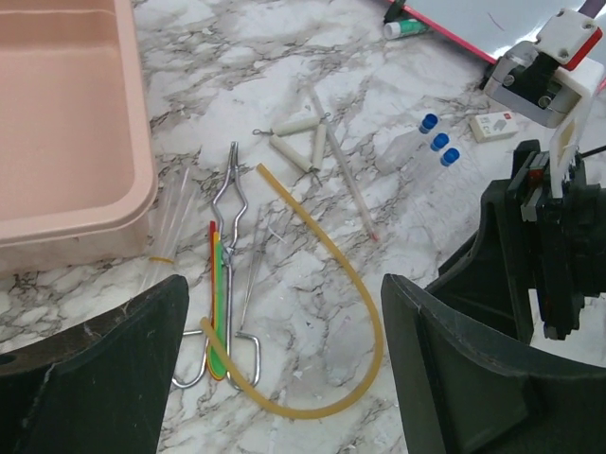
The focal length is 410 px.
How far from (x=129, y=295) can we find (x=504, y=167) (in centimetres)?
44.4

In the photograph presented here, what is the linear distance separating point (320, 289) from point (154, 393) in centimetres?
29.3

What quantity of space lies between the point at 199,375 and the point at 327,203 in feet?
0.682

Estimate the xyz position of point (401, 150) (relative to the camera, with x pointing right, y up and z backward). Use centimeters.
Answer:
(11.4, 8.9, -47.8)

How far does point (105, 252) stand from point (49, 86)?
0.209 metres

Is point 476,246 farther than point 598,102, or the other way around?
point 598,102

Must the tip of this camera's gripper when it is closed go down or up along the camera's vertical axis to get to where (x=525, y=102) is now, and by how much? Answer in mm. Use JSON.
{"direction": "up", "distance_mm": 81}

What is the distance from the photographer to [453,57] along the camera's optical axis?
0.550 m

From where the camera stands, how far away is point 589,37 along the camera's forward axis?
179 millimetres

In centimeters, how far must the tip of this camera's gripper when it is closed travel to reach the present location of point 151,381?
5.6

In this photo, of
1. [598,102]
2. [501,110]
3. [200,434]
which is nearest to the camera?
[200,434]

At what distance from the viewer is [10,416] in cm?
5.7

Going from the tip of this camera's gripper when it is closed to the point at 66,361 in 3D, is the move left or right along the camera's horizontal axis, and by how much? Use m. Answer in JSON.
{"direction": "left", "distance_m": 0.036}

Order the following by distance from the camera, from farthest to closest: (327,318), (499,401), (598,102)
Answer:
(598,102) > (327,318) > (499,401)

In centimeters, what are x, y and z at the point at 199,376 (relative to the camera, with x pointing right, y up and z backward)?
(-8.8, -12.8, -34.8)

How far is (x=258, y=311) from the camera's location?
1.249ft

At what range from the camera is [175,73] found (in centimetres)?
45.4

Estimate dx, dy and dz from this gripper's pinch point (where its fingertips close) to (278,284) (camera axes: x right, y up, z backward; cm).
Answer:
(-1.7, -3.4, -24.5)

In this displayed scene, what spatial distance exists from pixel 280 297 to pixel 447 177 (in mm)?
244

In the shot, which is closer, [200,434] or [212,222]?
[200,434]

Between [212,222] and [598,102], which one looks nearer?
[212,222]

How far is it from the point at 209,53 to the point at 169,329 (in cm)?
42.3

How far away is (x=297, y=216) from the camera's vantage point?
423 millimetres

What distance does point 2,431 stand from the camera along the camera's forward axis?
0.056 meters

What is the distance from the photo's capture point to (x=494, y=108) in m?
0.532

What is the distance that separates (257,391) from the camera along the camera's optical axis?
348mm

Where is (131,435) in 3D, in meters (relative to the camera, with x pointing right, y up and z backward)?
(-0.041, -0.050, -0.098)
